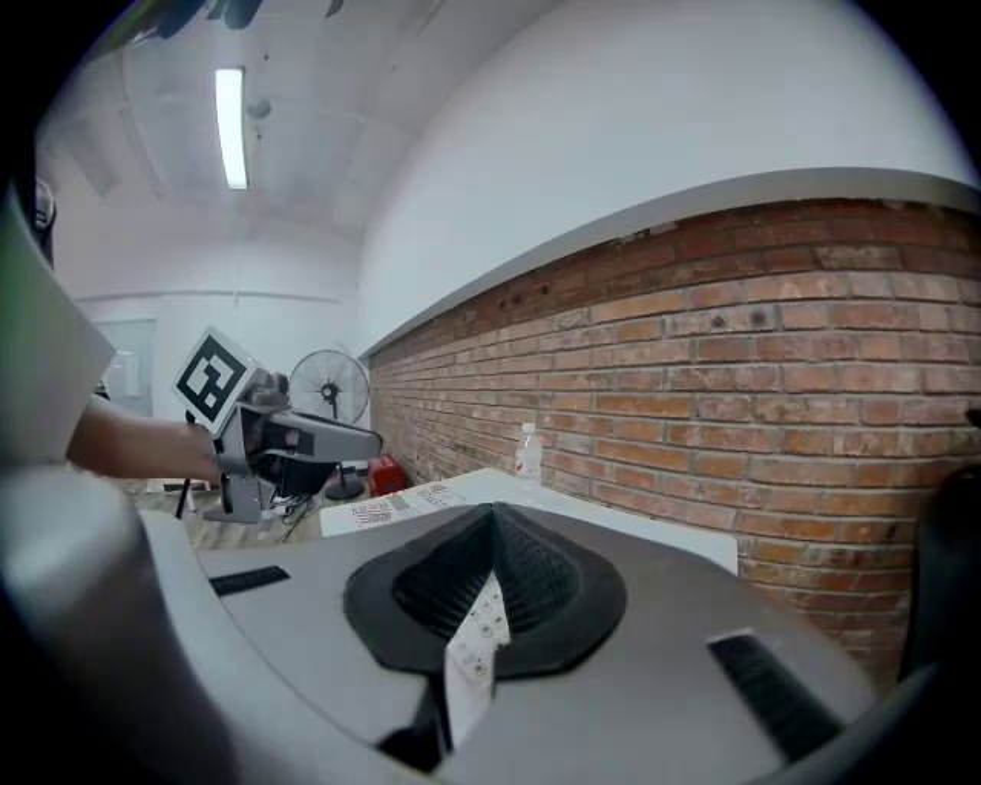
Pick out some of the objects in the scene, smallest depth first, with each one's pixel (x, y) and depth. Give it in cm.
- white printed paper: [411, 503]; 53.7 cm
- clear plastic bottle: [529, 453]; 55.1 cm
- red bag: [385, 477]; 147.5 cm
- electric fan: [327, 384]; 203.9 cm

